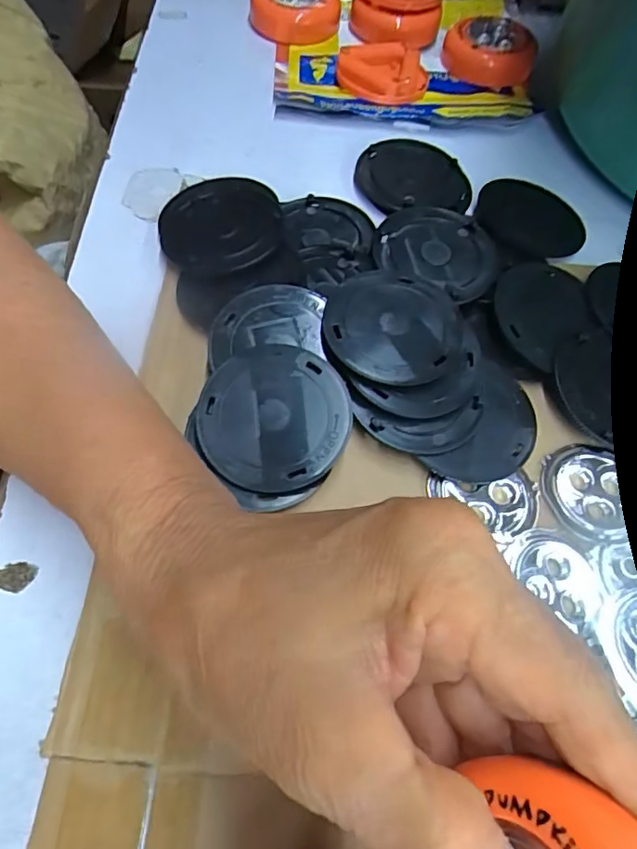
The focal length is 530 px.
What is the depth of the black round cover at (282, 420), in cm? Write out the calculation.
Endpoints: (194, 420), (353, 420)
Physical size: about 6.9 cm
Apparent size = 353 - 194 = 159 px
Depth = focal length * physical size / apparent size = 530 * 6.9 / 159 = 23.0 cm
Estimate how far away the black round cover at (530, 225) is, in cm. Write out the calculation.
Endpoints: (480, 190), (581, 249)
Physical size: about 7.1 cm
Apparent size = sqrt((581 - 480)^2 + (249 - 190)^2) = 117 px
Depth = focal length * physical size / apparent size = 530 * 7.1 / 117 = 32.2 cm
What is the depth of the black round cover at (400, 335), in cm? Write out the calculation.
Endpoints: (321, 328), (461, 328)
Physical size: about 6.7 cm
Apparent size = 461 - 321 = 140 px
Depth = focal length * physical size / apparent size = 530 * 6.7 / 140 = 25.4 cm
